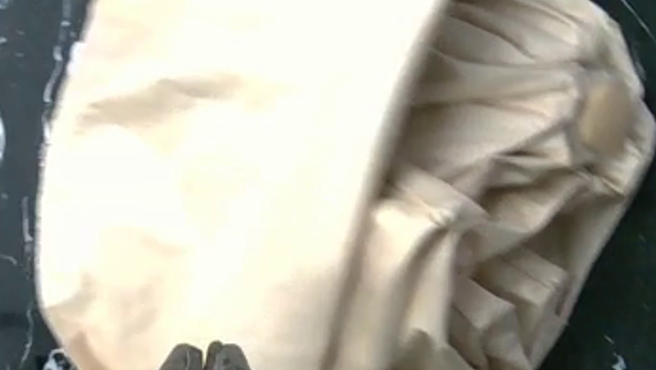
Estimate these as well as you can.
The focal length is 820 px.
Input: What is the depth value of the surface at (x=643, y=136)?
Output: ~0.211 metres
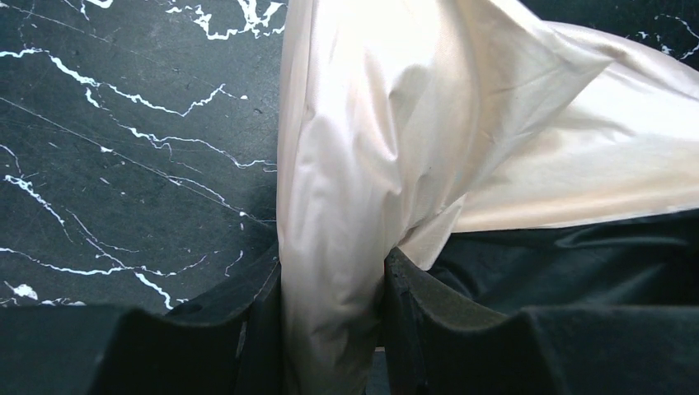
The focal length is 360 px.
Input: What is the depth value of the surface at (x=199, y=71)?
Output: ~0.139 metres
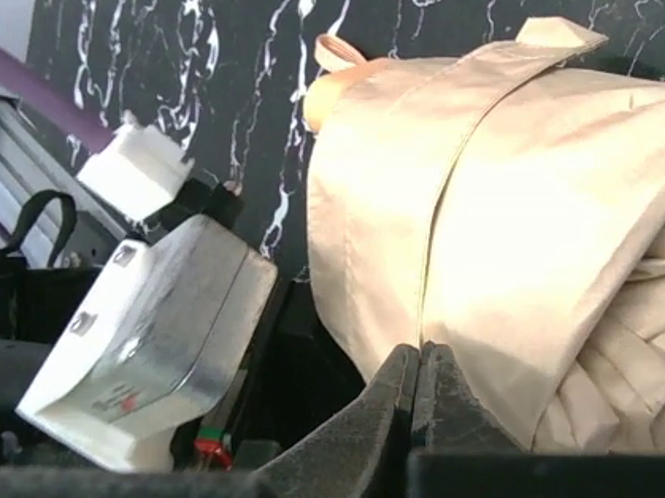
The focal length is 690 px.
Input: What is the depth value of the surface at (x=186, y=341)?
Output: ~0.157 metres
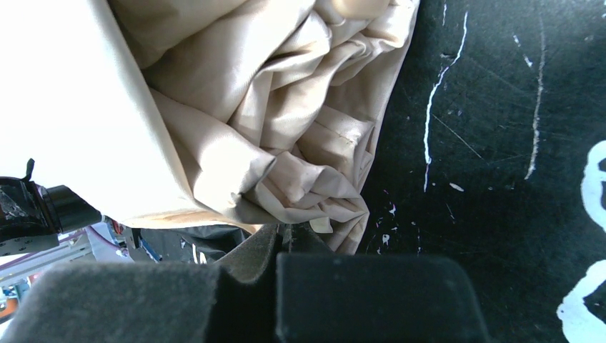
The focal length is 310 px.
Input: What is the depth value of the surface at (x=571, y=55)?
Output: ~0.071 metres
